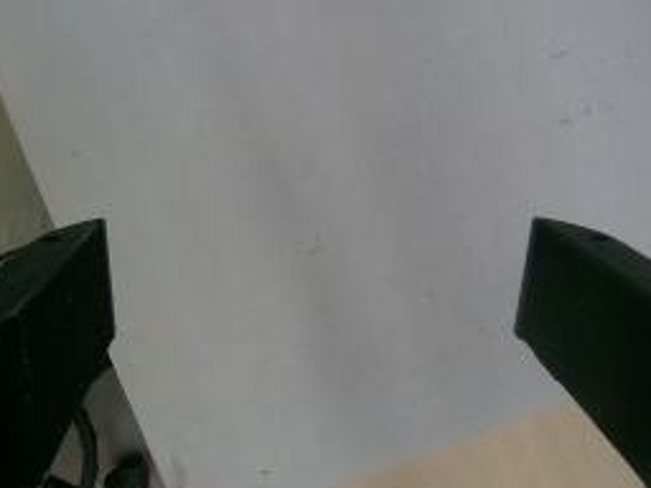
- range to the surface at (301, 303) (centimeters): 23.6
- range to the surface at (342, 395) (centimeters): 24.4
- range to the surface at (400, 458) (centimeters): 25.2
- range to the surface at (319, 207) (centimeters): 23.1
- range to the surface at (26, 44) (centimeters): 20.8
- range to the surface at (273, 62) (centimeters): 22.1
